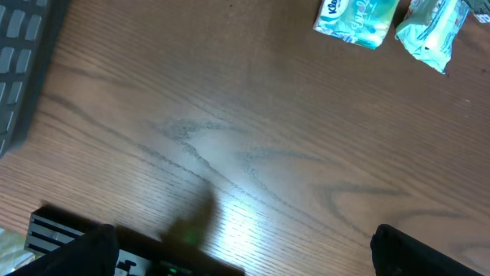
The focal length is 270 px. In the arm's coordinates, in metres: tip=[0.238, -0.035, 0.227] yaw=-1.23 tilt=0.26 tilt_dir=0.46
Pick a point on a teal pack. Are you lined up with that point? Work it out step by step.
Teal pack: at (429, 28)
Going straight down, the gripper lands at: (246, 136)
Offset right in the image ≈ 0.177 m
Offset up in the image ≈ 0.119 m
Image right, in the arm's axes = (cos(yaw), sin(yaw)) = (cos(-1.23), sin(-1.23)) = (0.334, -0.942)
Image up, in the arm's axes = (-sin(yaw), cos(yaw)) = (0.942, 0.334)
Move = offset right · image right + offset up · image up = 0.177 · (0.334, -0.942) + 0.119 · (0.942, 0.334) = (0.171, -0.127) m
Goal = tip + move = (0.238, -0.035) + (0.171, -0.127) = (0.409, -0.162) m
Length of the move = √(0.171² + (-0.127)²) = 0.213 m
Lined up (within 0.02 m)? 0.213 ≥ 0.02, so no
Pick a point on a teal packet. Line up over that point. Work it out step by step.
Teal packet: at (355, 20)
Going straight down, the gripper lands at: (246, 136)
Offset right in the image ≈ 0.109 m
Offset up in the image ≈ 0.127 m
Image right, in the arm's axes = (cos(yaw), sin(yaw)) = (cos(-1.23), sin(-1.23)) = (0.334, -0.942)
Image up, in the arm's axes = (-sin(yaw), cos(yaw)) = (0.942, 0.334)
Move = offset right · image right + offset up · image up = 0.109 · (0.334, -0.942) + 0.127 · (0.942, 0.334) = (0.156, -0.060) m
Goal = tip + move = (0.238, -0.035) + (0.156, -0.060) = (0.394, -0.095) m
Length of the move = √(0.156² + (-0.060)²) = 0.167 m
Already lined up (within 0.02 m)? 0.167 ≥ 0.02, so no
